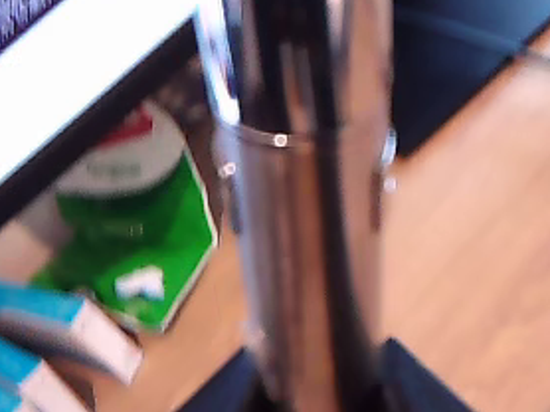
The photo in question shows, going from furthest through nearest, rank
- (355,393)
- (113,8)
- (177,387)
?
(177,387), (113,8), (355,393)

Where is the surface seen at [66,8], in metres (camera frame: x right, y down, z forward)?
(-0.089, -0.085, 0.384)

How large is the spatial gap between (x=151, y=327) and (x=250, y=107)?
1.310 ft

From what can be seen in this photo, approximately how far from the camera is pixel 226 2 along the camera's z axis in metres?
0.074

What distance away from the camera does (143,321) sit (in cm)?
47.1

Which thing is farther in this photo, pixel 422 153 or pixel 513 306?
pixel 422 153

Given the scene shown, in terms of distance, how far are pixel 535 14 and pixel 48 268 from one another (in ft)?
1.047

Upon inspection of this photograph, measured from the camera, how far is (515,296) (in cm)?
38.2

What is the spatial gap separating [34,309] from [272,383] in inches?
14.52

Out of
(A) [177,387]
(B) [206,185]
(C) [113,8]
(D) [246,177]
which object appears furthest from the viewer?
(B) [206,185]

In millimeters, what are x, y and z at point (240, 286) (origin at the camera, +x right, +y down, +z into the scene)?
(-18, 42, 474)

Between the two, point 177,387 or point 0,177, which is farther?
point 177,387

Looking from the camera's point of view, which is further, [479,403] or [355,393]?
[479,403]

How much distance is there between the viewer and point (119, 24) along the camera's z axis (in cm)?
39.7

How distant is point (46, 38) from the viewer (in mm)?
385

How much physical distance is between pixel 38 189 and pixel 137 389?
0.121m

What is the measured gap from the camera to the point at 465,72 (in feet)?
1.555

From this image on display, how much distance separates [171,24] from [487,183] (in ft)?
0.549

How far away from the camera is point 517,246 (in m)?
0.397

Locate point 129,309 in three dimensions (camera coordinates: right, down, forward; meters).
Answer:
(-0.077, 0.055, 0.479)

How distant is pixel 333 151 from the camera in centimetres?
8.3

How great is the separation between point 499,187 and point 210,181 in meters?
0.188

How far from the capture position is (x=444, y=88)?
474 mm
